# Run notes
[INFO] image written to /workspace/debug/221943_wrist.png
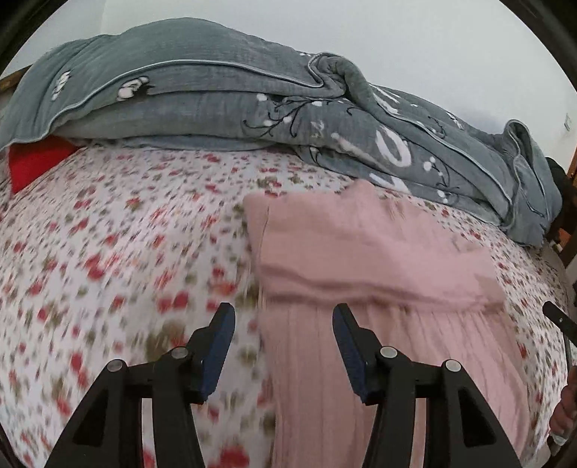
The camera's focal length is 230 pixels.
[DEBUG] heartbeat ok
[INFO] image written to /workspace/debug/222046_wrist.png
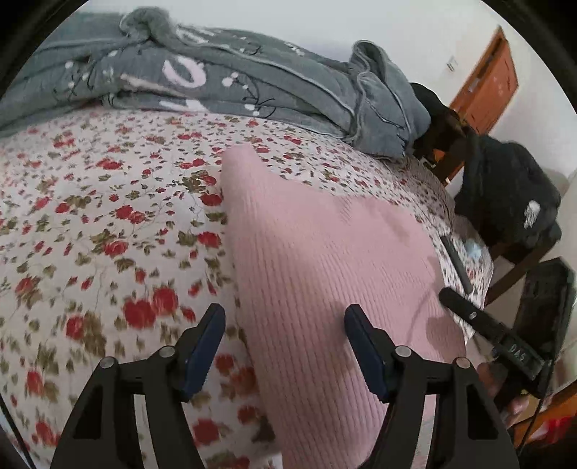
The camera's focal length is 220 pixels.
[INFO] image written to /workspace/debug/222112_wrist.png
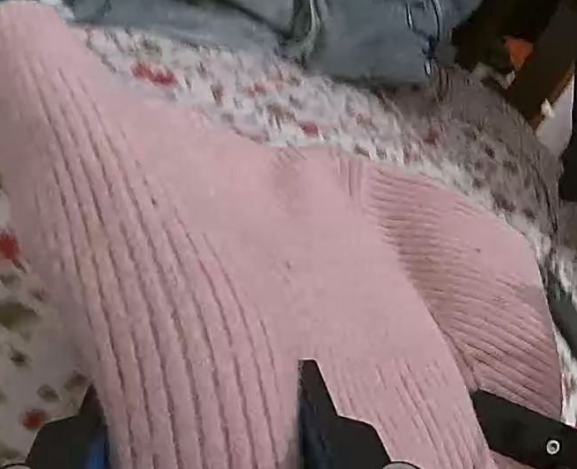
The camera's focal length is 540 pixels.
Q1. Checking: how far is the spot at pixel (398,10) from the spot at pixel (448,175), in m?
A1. 0.22 m

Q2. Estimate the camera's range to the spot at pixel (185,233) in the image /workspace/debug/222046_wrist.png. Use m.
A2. 0.18 m

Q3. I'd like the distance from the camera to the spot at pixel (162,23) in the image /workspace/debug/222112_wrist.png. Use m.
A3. 0.51 m

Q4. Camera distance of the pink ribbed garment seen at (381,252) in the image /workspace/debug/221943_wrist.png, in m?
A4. 0.24 m

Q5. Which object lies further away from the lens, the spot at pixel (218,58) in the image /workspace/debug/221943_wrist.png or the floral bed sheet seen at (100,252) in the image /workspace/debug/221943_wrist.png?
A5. The spot at pixel (218,58) in the image /workspace/debug/221943_wrist.png

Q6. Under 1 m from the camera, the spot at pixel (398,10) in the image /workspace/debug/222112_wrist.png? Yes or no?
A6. Yes

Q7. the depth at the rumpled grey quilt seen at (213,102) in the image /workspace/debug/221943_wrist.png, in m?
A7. 0.35 m

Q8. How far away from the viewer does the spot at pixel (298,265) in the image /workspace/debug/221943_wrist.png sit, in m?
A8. 0.20 m

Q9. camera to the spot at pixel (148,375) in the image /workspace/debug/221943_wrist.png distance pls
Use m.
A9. 0.06 m

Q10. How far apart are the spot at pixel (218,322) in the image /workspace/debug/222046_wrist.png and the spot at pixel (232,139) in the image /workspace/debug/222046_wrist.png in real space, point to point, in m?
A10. 0.33 m

